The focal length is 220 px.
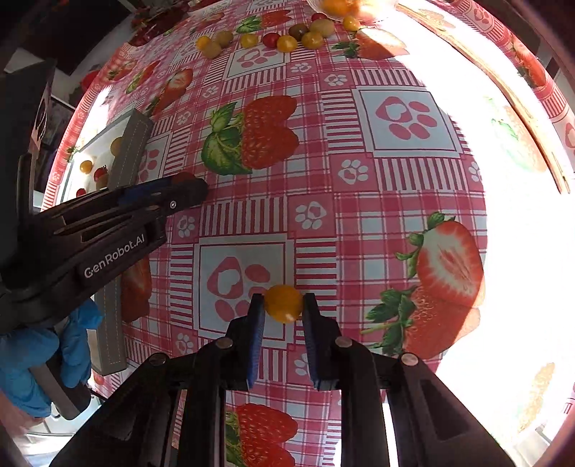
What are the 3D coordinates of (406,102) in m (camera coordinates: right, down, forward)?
(0.097, -0.111, 0.126)

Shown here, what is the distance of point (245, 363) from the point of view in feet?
0.23

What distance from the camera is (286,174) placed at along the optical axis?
14.4 centimetres

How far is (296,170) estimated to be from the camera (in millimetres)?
143

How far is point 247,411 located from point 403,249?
153 mm

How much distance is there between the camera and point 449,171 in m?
0.11

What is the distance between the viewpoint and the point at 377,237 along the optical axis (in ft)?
0.40

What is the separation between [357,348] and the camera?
0.07m

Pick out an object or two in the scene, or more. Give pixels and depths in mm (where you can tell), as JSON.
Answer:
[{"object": "tray", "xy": [131, 151], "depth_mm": 181}, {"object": "blue glove", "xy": [32, 359]}, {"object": "yellow cherry tomato", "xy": [283, 306], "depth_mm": 114}]

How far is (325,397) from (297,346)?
0.135ft

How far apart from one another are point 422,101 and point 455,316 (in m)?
0.16

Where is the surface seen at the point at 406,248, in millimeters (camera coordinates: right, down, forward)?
(73, 2, 116)

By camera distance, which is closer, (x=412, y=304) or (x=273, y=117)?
(x=412, y=304)

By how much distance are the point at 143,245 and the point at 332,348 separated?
3.31 inches

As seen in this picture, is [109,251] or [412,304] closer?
[109,251]

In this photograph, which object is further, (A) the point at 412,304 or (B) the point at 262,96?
(B) the point at 262,96

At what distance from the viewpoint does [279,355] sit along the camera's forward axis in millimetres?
128

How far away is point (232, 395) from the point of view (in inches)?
5.18
